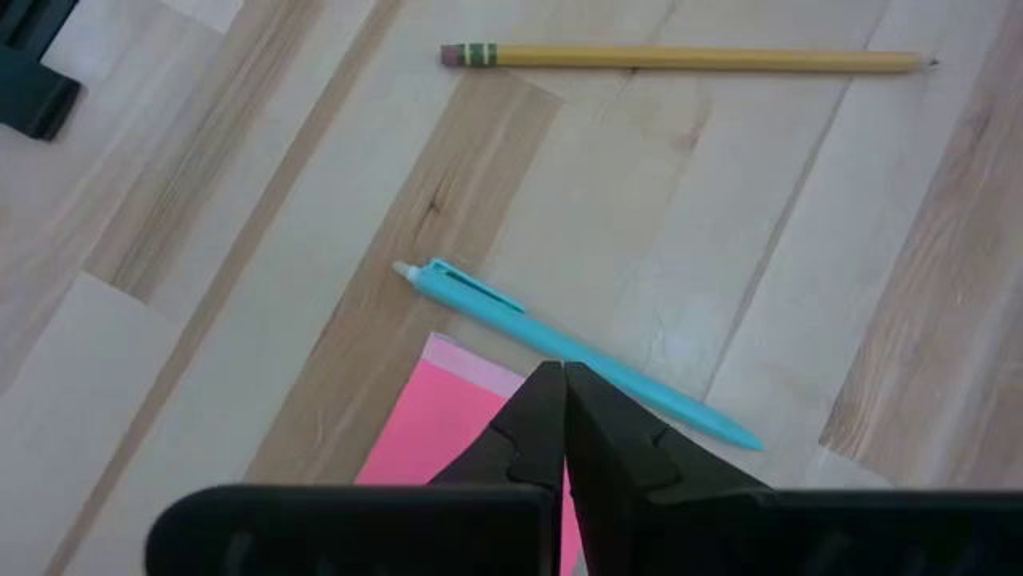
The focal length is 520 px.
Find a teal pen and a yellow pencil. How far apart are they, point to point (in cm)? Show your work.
Teal pen: at (438, 279), depth ~ 18.3 cm
Yellow pencil: at (459, 55), depth ~ 19.2 cm
Gap in the image plane ~ 8.4 cm
Depth gap = 19.2 - 18.3 = 0.9 cm
Distance = sqrt(gap in the image plane**2 + depth gap**2) = sqrt(8.4**2 + 0.9**2) = 8.4 cm
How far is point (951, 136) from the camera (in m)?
0.200
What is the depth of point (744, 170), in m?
0.196
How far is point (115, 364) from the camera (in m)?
0.183
